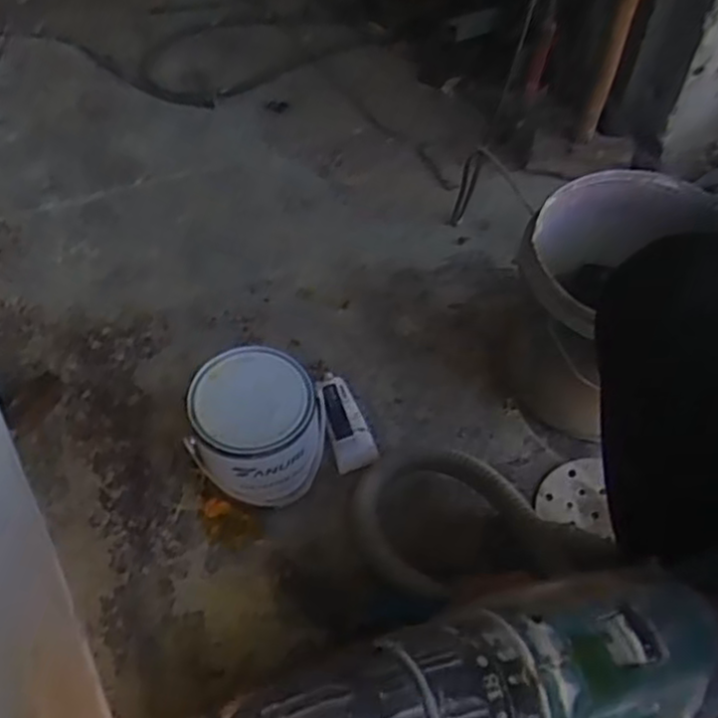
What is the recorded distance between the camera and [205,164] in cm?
130.8

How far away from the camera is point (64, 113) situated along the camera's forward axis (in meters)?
1.42

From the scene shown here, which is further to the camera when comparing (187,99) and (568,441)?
(187,99)

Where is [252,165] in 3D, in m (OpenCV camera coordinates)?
(-0.189, -0.342, 1.310)

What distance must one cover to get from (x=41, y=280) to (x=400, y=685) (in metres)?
1.12

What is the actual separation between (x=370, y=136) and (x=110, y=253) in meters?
0.51

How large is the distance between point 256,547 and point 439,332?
41.8 cm

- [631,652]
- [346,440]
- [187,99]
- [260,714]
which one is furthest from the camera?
[187,99]

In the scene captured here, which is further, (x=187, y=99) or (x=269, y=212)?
(x=187, y=99)

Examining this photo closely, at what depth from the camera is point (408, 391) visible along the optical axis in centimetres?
105.1

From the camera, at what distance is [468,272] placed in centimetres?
115.6

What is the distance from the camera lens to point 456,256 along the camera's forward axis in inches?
46.86

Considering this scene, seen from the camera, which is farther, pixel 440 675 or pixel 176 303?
pixel 176 303

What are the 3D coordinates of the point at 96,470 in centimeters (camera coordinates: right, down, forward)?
(-34.5, 14.7, 97.6)

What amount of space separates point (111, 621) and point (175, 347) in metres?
0.40

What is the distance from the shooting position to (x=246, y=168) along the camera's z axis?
1.30 meters

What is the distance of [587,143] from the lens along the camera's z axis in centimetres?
125.3

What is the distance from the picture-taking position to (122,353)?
108.8 cm

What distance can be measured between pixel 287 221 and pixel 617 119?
600 millimetres

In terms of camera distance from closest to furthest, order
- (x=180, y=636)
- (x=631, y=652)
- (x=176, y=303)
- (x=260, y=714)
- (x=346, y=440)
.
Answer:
(x=260, y=714) < (x=631, y=652) < (x=180, y=636) < (x=346, y=440) < (x=176, y=303)

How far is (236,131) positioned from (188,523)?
2.456ft

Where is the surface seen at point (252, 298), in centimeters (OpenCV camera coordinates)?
(-16.7, -9.4, 115.8)

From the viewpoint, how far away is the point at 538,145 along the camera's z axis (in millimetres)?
1249
